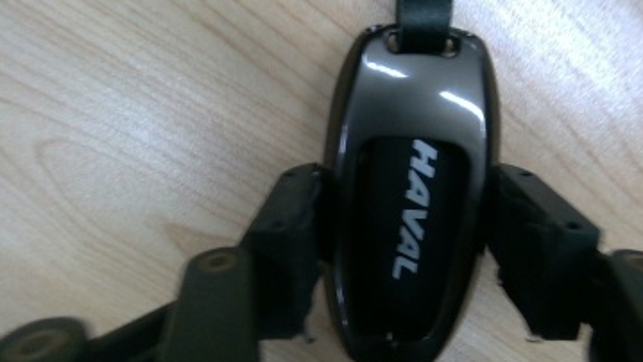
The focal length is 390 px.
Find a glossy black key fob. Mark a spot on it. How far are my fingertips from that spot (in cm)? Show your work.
Where the fingertips would meet: pixel (400, 192), depth ≈ 11.2 cm
Glossy black key fob: pixel (411, 129), depth ≈ 7.5 cm
Ahead = object depth - fingertip depth = 7.5 - 11.2 = -3.7 cm
Right of the fingertips ≈ -0.1 cm
Down from the fingertips ≈ -1.4 cm
Straight-line distance = sqrt(ahead^2 + right^2 + down^2) = sqrt((-3.7)^2 + (-0.1)^2 + (-1.4)^2) = 4.0 cm
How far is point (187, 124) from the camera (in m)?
0.107
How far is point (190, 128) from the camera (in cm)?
10.7
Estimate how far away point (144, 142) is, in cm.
10.9
